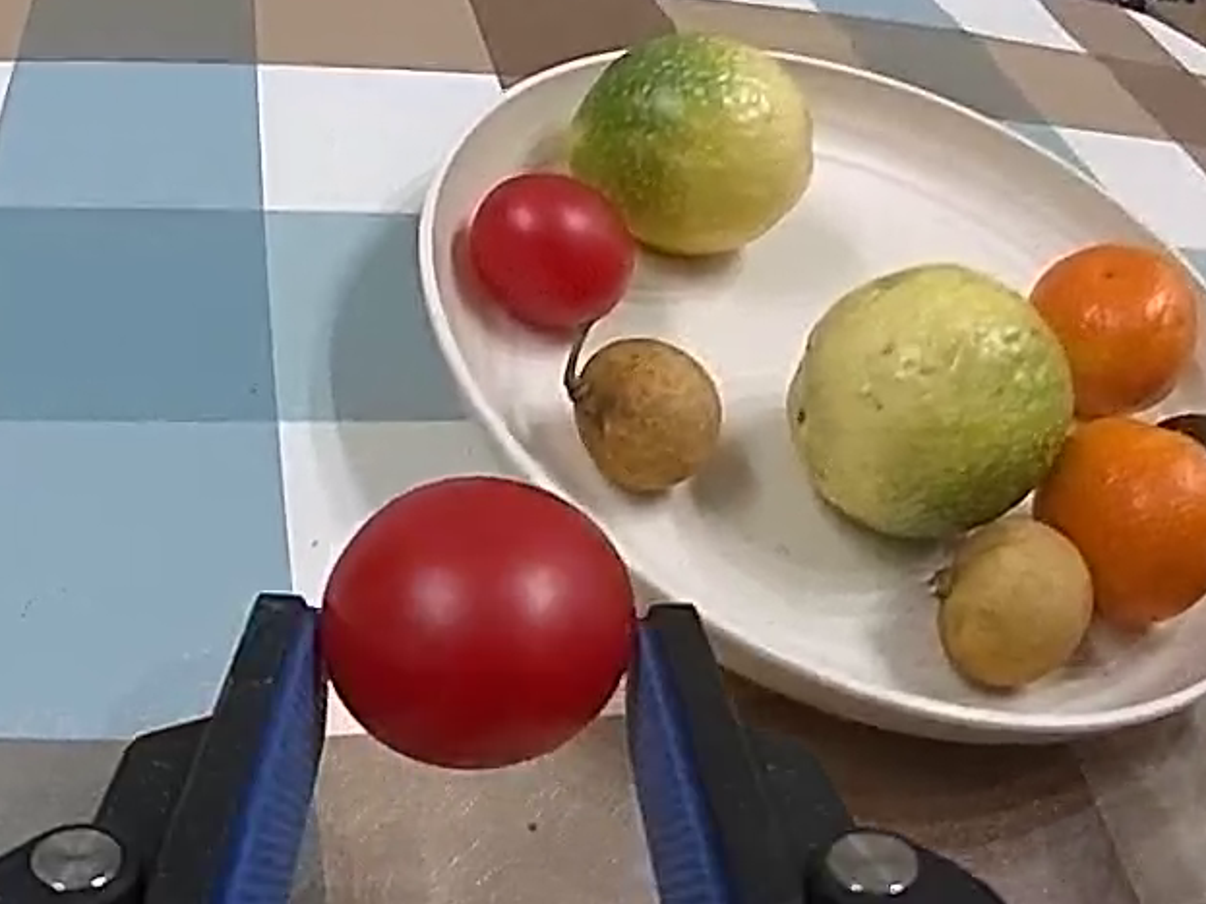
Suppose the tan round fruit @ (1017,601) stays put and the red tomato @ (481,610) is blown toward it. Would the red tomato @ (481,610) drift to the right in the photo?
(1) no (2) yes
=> 2
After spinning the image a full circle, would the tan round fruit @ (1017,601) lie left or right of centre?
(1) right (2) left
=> 1
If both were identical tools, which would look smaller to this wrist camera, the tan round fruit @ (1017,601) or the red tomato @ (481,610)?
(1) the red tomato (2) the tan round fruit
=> 2
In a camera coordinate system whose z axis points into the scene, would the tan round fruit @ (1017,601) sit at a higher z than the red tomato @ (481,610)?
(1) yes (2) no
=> 1
